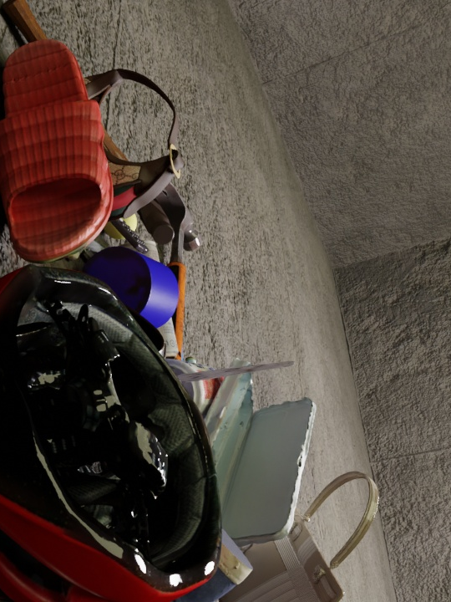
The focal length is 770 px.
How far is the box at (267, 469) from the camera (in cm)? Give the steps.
Opposite edges: (252, 378), (222, 526)
Real span ~ 16.2 cm
Span in the image = sqrt((252 - 222)**2 + (526 - 378)**2) = 151 px
Distance from the camera = focal length * real span / span in the image = 770 * 16.2 / 151 = 82.6 cm
